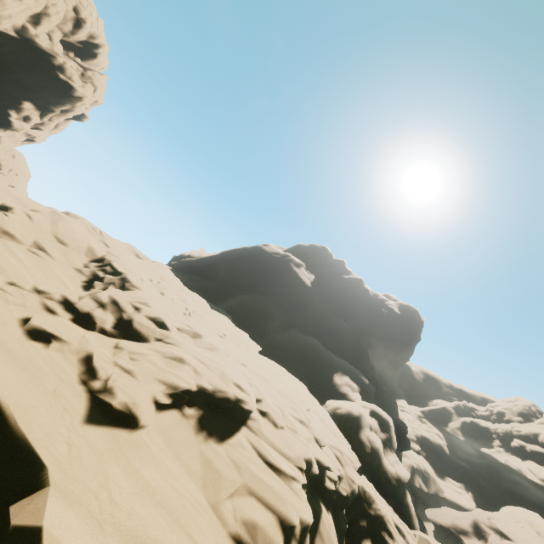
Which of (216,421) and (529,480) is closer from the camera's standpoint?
(216,421)

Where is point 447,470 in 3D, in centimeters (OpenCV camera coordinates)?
(3406, 3851, 5278)

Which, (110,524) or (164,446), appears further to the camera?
(164,446)

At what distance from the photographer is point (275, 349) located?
3625 centimetres

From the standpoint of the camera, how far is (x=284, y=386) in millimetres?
15016

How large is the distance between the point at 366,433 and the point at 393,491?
4.80 metres

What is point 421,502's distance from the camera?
140ft

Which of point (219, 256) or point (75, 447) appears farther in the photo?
point (219, 256)

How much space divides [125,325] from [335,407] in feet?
70.1

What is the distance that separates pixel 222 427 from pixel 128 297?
689cm

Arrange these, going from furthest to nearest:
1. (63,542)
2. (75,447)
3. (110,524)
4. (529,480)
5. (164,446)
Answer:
(529,480) → (164,446) → (75,447) → (110,524) → (63,542)

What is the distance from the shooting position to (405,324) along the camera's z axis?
53.9 m

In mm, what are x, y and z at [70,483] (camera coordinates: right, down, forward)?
(-3791, 3983, 5129)

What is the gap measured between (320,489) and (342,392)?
20330mm

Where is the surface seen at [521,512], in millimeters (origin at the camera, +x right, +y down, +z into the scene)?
(29106, 28115, 31734)

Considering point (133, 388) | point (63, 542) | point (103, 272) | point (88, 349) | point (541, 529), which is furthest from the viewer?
point (541, 529)

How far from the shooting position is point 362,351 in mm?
47906

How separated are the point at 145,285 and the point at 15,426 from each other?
405 inches

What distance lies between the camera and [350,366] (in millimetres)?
37000

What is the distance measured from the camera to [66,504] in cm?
475

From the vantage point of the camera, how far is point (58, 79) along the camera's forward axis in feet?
147

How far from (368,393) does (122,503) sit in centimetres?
3500

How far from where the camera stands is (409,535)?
54.7ft
